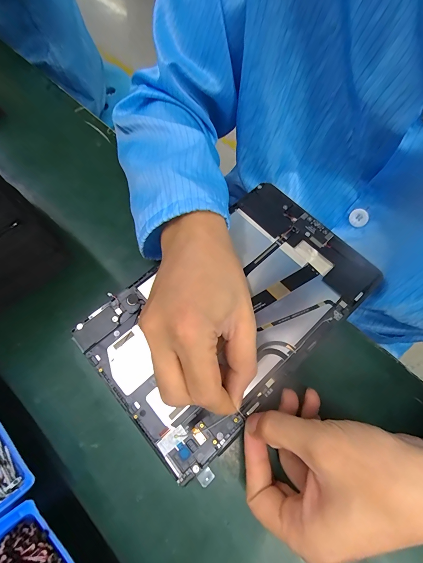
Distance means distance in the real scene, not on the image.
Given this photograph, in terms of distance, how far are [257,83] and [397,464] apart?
304 mm

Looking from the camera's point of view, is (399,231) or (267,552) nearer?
(267,552)

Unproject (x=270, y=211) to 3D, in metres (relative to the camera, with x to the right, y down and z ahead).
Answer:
(0.060, -0.071, 0.283)

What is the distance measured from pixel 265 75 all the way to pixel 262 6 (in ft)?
0.15

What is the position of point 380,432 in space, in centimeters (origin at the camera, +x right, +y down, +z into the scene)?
(9.6, 8.7, 15.8)

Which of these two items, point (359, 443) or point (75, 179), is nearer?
point (359, 443)

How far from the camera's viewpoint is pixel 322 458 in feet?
0.51

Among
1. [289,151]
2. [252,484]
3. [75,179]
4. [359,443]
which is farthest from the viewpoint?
[75,179]

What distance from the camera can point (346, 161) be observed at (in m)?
0.29

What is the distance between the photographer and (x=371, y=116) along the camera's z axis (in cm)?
22.2

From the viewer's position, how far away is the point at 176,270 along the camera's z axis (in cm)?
19.0

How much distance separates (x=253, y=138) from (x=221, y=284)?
201mm

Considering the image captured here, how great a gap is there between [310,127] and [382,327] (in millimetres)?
246

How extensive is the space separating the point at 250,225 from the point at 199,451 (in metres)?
0.20

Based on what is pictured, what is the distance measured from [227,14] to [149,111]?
0.10 meters

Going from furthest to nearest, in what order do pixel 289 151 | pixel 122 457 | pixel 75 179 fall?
pixel 75 179
pixel 289 151
pixel 122 457

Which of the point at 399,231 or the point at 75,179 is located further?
the point at 75,179

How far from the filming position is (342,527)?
147mm

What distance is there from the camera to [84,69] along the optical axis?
61.6cm

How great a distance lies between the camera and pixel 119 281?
28.9 cm

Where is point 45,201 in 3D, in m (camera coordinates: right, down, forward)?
(-0.194, -0.093, 0.324)

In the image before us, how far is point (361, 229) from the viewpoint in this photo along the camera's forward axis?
1.021 ft

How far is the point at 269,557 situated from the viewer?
0.658ft
